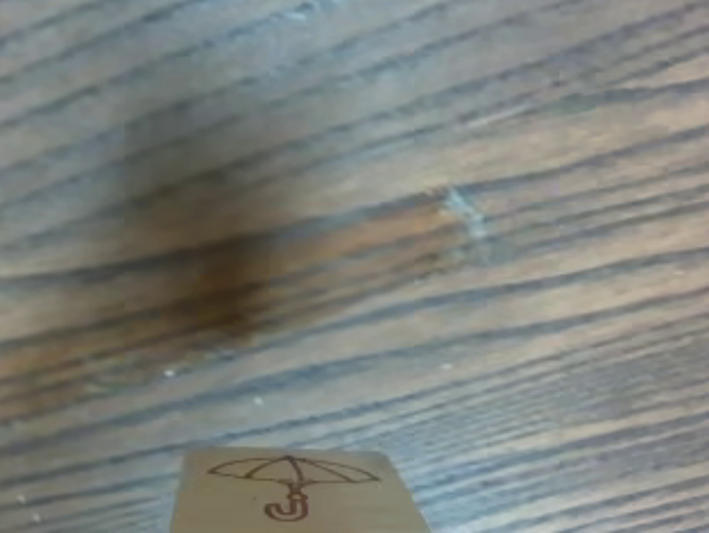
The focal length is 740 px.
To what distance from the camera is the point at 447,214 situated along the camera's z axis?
15.5 centimetres

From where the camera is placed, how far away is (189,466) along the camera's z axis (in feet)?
0.314

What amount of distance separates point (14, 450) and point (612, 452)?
133 mm

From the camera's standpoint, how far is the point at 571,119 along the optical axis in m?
0.156

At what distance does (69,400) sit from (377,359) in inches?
2.58

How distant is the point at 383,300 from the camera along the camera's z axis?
0.511 feet

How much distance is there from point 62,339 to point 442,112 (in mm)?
89

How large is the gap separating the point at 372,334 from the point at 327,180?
3.4 centimetres

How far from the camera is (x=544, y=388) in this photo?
0.166m

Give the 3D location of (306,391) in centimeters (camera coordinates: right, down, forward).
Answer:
(-1.0, 2.7, 15.6)

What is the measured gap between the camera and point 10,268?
141 millimetres

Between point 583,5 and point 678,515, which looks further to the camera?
point 678,515

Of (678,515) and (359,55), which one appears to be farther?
(678,515)

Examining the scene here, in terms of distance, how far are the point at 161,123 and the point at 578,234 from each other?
0.290 ft

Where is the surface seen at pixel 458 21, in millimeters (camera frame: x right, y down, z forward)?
(20, -47, 149)

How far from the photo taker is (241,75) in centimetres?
14.3

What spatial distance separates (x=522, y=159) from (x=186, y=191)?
68 millimetres

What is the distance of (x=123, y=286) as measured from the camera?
0.146m

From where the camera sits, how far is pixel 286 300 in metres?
0.152

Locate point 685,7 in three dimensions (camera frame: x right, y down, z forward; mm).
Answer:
(64, -51, 156)
